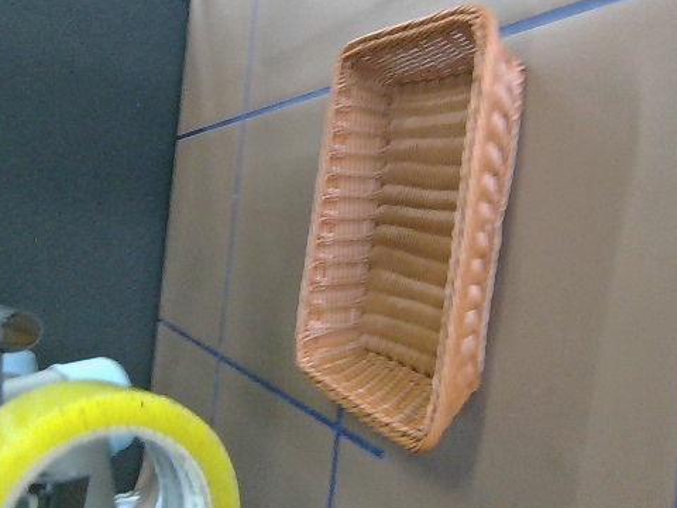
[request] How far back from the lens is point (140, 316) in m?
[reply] 1.44 m
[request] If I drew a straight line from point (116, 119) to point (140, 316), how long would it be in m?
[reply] 0.43 m
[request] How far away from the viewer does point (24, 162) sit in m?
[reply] 1.31 m
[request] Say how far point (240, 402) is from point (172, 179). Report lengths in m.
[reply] 0.63 m
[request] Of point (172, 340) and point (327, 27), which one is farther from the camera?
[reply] point (172, 340)
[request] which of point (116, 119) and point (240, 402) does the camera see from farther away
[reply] point (116, 119)
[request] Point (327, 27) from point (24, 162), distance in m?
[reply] 0.79 m
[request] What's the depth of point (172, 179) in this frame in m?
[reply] 1.44 m
